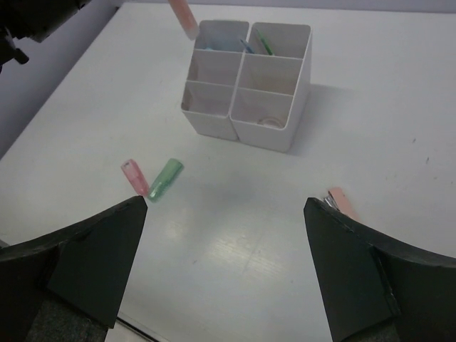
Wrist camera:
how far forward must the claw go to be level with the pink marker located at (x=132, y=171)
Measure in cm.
In the gripper's forward direction, the gap from the tips to the pink marker located at (x=132, y=171) measures 24.6 centimetres.

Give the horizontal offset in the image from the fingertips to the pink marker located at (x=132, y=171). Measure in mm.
For the fingers to line up with the pink marker located at (x=132, y=171), the hand should shift 184 millimetres left.

